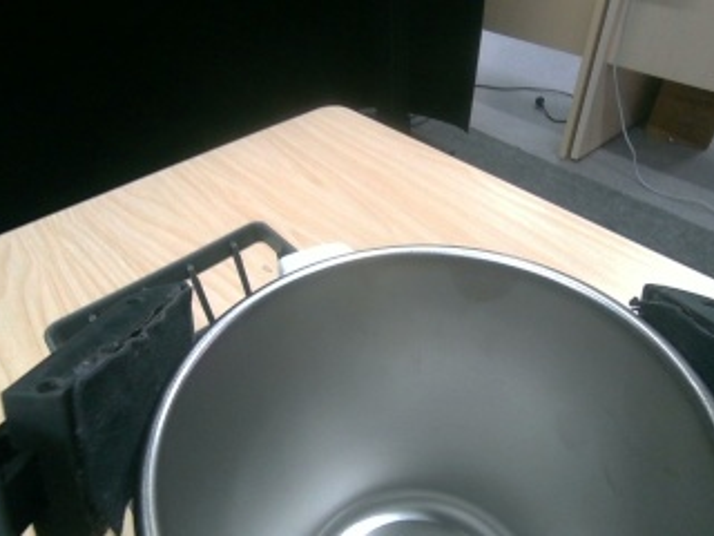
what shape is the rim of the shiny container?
the rim is round.
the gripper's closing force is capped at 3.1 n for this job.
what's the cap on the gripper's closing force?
the closing force is capped at 3.1 n.
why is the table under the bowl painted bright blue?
it isn't blue, the table has a light wood-grain top.
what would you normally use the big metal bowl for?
mixing or holding food
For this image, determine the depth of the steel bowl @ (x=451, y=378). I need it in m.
I'd say 0.098 m.
